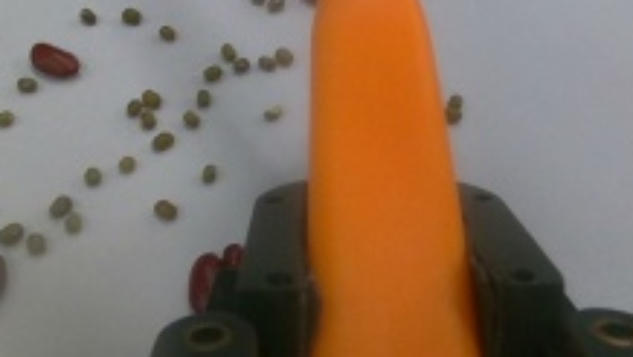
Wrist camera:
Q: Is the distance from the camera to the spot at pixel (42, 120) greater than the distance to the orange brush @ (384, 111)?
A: Yes.
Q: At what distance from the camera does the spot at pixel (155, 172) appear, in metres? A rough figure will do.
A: Roughly 0.17 metres.
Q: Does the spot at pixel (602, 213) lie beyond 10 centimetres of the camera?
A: Yes.
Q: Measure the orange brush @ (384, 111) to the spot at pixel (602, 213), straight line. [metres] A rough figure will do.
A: Roughly 0.13 metres.
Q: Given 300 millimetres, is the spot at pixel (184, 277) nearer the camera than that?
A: Yes.
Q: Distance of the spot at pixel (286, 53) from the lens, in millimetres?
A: Roughly 196 millimetres.
